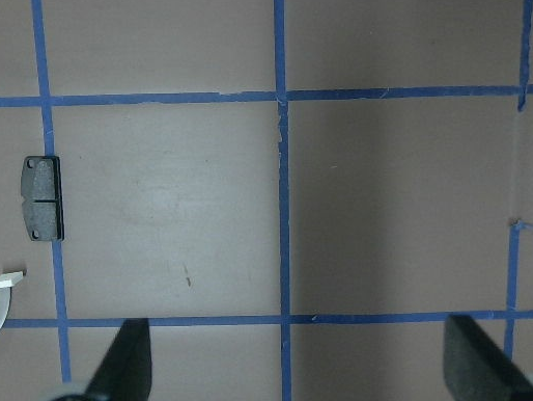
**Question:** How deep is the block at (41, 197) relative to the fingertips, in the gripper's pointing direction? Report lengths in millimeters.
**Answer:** 332 millimeters

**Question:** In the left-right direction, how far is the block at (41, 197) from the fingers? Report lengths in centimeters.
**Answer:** left: 23.6 centimeters

